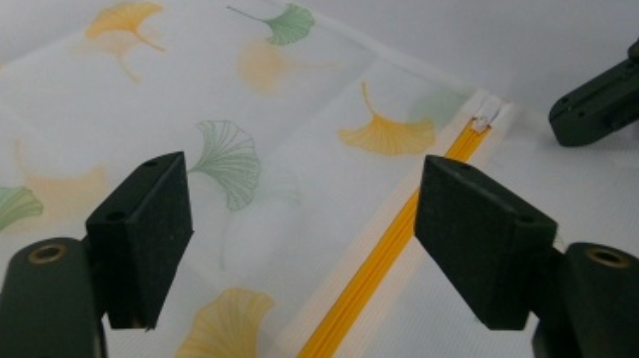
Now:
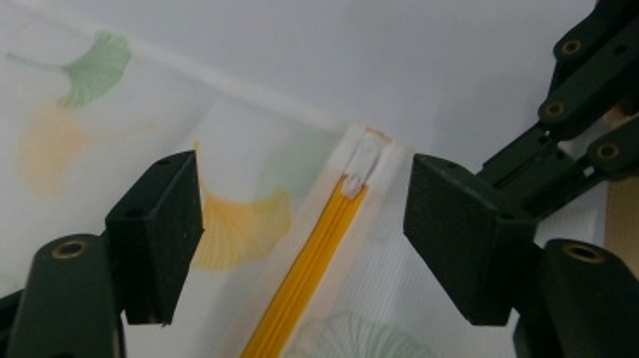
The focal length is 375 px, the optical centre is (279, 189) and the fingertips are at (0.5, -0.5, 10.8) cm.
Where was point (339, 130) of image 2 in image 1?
[469, 92]
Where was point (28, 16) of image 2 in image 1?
out of view
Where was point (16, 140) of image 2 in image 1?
[239, 57]
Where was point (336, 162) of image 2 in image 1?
[468, 109]
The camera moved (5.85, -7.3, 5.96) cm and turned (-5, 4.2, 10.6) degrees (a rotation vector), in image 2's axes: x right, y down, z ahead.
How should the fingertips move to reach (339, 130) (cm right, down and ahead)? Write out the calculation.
Match in image 1: (469, 92)
Lens distortion: small
Corrected for the turn = (469, 92) rotated by (5, -4.2, -10.6) degrees = (417, 29)
Disparity in y = 29 - 130 = -101 px
Pixels from centre = 29 - 189 = -160 px
Depth = (focal length * move down - pixels from centre * move ahead) / disparity = (375 * (-7.3) - (-160) * 5.96) / (-101) = (-2737.5 - (-953.6)) / (-101) = -1783.9 / (-101) = 17.7 cm
Right of the camera = (x - centre x) * depth / focal length = (339 - 279) * 17.7 / 375 = 2.8 cm
Down from the camera = (y - centre y) * depth / focal length = (130 - 189) * 17.7 / 375 = -2.8 cm
Offset = (right, down, depth) - fingertips = (2.8, -2.8, 17.7) - (0.5, -0.5, 10.8) = (2.3, -2.3, 6.9) cm
Is that point where the fingertips would close? no
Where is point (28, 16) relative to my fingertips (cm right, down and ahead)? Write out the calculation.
Match in image 1: out of view, so can't triangulate
Estimated depth: about 21.0 cm
Right of the camera: about -14.2 cm
Down from the camera: about -9.8 cm
Offset = (right, down, depth) - fingertips = (-14.2, -9.8, 21.0) - (0.5, -0.5, 10.8) = (-14.7, -9.3, 10.2) cm
Is that point where the fingertips would close? no
